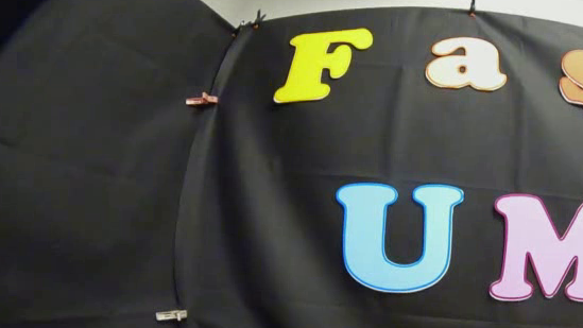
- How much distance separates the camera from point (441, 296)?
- about 0.680 meters
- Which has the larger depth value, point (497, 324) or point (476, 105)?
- point (476, 105)
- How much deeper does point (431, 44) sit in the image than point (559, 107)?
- about 0.263 meters
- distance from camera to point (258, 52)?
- about 1.239 meters
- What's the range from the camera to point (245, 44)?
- about 1.288 meters
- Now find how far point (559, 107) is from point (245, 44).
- about 1.116 meters
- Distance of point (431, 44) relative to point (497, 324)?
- about 0.915 meters
